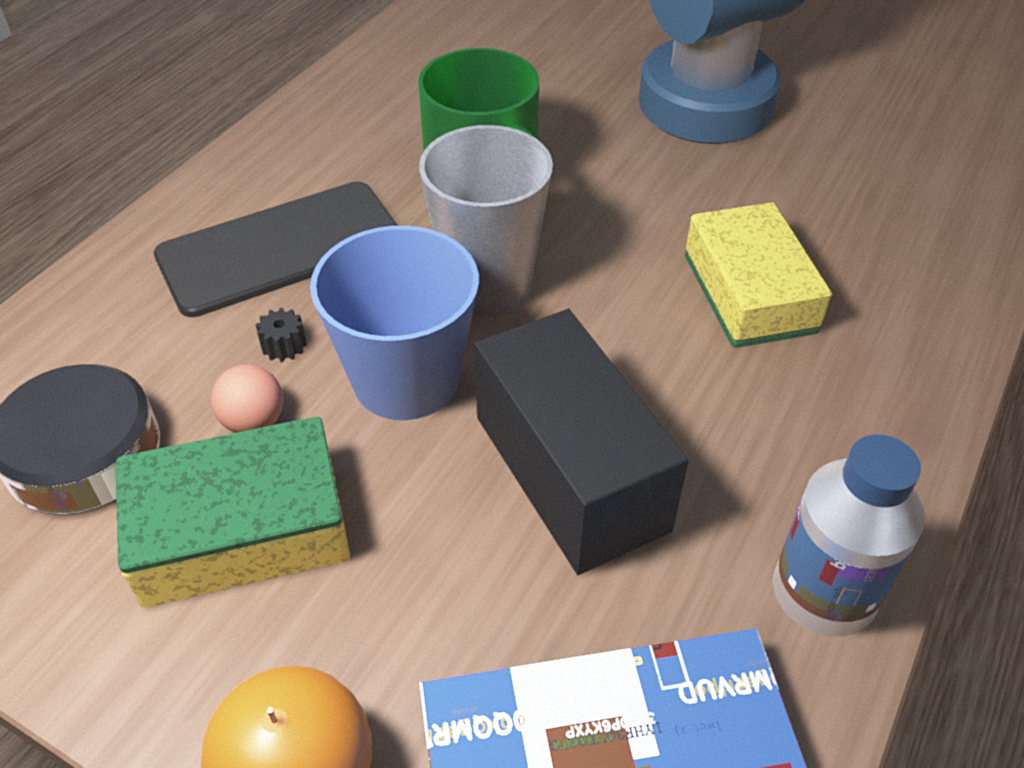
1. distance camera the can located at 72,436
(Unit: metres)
about 0.536 m
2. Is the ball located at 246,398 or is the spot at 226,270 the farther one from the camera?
the spot at 226,270
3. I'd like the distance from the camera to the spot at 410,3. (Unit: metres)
about 0.908 m
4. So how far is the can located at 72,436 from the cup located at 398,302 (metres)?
about 0.196 m
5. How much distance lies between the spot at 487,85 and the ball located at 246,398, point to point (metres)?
about 0.297 m
